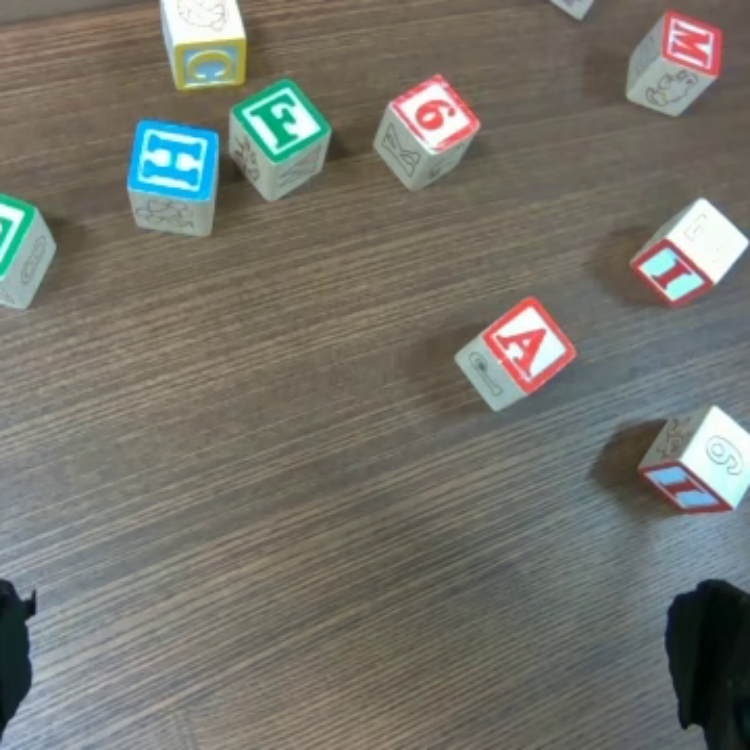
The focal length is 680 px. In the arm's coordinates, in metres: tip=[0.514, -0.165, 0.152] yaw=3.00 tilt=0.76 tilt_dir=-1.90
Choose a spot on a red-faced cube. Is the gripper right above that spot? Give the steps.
Red-faced cube: pixel (428, 126)
Spot straight below the gripper: (282, 592)
Gap right in the picture ≈ 0.048 m
Gap up in the picture ≈ 0.181 m
Picture right, in the arm's axes = (cos(yaw), sin(yaw)) = (cos(3.00), sin(3.00)) = (-0.990, 0.141)
Picture up, in the arm's axes = (-sin(yaw), cos(yaw)) = (-0.141, -0.990)
Move = gap right * picture right + gap up * picture up = 0.048 * (-0.990, 0.141) + 0.181 * (-0.141, -0.990) = (-0.073, -0.172) m
New position = tip + move = (0.514, -0.165) + (-0.073, -0.172) = (0.441, -0.337) m
Distance to move = sqrt((-0.073)^2 + (-0.172)^2) = 0.187 m
Lined up (within 0.02 m)? 0.187 >= 0.02, so no
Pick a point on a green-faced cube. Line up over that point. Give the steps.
Green-faced cube: pixel (280, 126)
Spot straight below the gripper: (282, 592)
Gap right in the picture ≈ -0.011 m
Gap up in the picture ≈ 0.170 m
Picture right, in the arm's axes = (cos(yaw), sin(yaw)) = (cos(3.00), sin(3.00)) = (-0.990, 0.141)
Picture up, in the arm's axes = (-sin(yaw), cos(yaw)) = (-0.141, -0.990)
Move = gap right * picture right + gap up * picture up = -0.011 * (-0.990, 0.141) + 0.170 * (-0.141, -0.990) = (-0.013, -0.170) m
New position = tip + move = (0.514, -0.165) + (-0.013, -0.170) = (0.501, -0.335) m
Distance to move = sqrt((-0.013)^2 + (-0.170)^2) = 0.170 m
Lined up before the move (within 0.02 m)? 0.170 >= 0.02, so no
